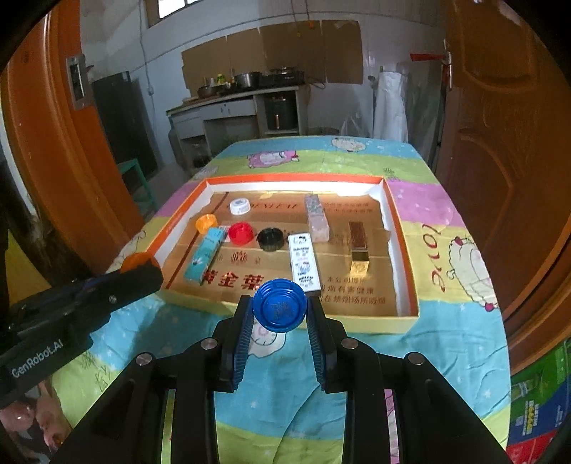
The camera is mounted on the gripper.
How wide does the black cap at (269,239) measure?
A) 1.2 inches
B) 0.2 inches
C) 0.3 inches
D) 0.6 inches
A)
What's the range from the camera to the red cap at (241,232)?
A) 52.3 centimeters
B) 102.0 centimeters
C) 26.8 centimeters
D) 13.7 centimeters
C)
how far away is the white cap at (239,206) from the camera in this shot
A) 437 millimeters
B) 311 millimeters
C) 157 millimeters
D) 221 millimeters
B)
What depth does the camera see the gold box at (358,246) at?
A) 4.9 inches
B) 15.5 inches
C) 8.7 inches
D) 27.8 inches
C)
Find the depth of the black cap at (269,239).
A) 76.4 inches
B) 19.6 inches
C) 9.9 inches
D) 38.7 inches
C)
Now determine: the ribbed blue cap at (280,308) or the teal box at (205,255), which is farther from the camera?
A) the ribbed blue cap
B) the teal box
B)
